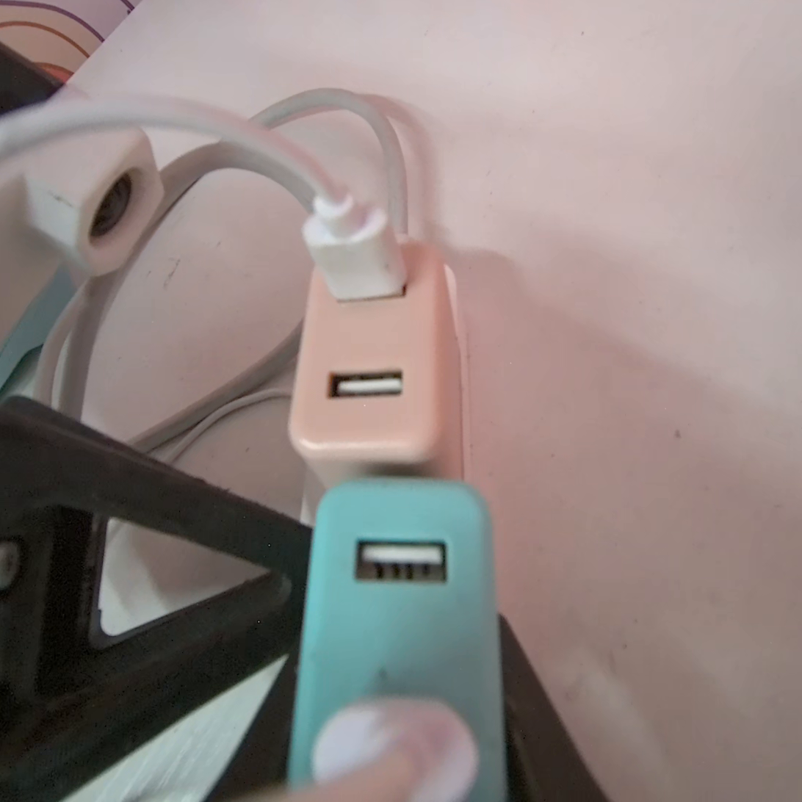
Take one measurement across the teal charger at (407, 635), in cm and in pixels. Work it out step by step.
Real size ~ 2.9 cm
Opposite edges: (303, 626), (499, 644)
Apparent size = sqrt((499 - 303)**2 + (644 - 626)**2) = 197 px
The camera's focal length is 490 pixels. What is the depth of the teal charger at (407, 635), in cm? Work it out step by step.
Depth = focal length * real size / apparent size = 490 * 2.9 / 197 = 7.2 cm
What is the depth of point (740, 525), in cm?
11.2
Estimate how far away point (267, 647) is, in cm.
10.3
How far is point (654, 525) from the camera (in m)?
0.119
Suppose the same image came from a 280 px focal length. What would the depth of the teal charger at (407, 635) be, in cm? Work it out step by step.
Depth = focal length * real size / apparent size = 280 * 2.9 / 197 = 4.1 cm
